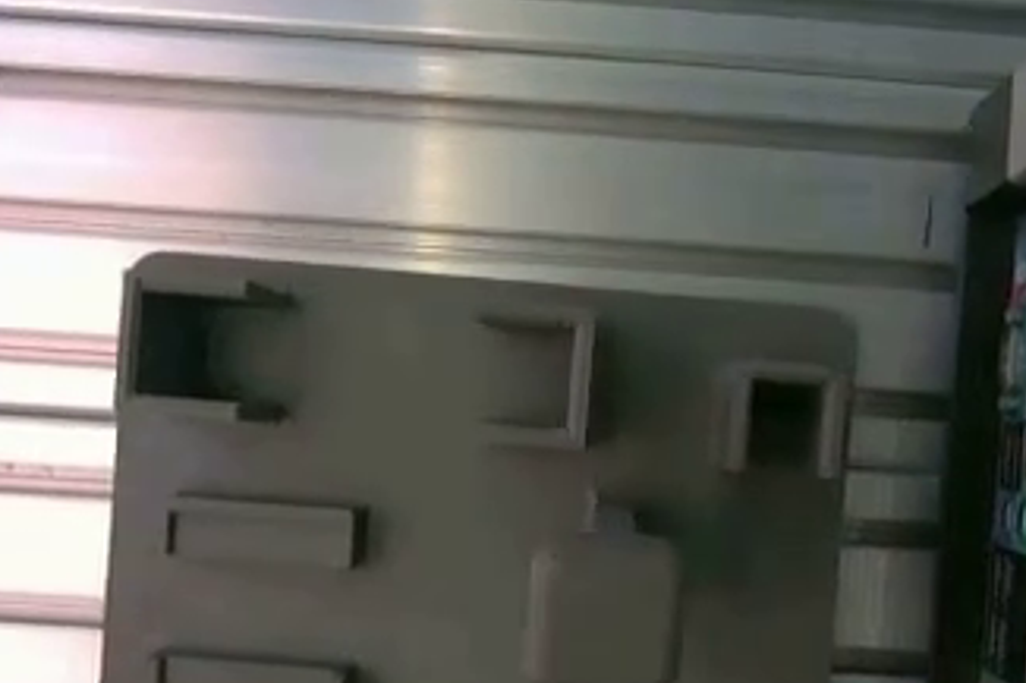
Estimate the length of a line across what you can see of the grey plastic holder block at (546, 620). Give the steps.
Real size ≈ 21.6 cm
Endpoints: (109, 596), (829, 637)
Apparent size = sqrt((829 - 109)^2 + (637 - 596)^2) = 721 px
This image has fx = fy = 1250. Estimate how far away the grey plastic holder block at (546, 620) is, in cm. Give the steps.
Distance from the camera = focal length * real size / apparent size = 1250 * 21.6 / 721 = 37.4 cm
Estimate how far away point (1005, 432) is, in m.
0.36
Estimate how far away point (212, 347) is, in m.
0.37
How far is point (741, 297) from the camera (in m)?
0.38
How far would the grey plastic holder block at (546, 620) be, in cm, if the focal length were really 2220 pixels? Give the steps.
Distance from the camera = focal length * real size / apparent size = 2220 * 21.6 / 721 = 66.5 cm
